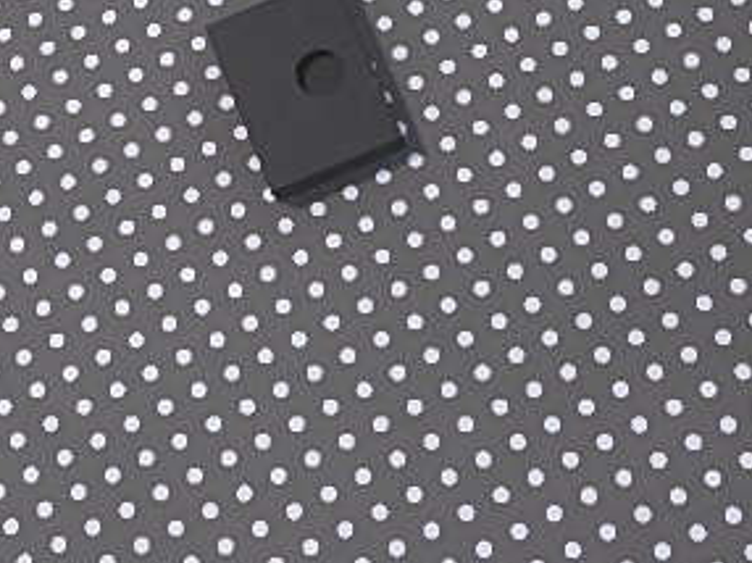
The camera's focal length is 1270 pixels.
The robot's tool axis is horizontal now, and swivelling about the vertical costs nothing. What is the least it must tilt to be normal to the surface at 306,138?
around 90°

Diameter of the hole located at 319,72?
around 16 mm

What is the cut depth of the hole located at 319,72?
around 4 mm

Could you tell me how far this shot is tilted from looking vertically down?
around 11°

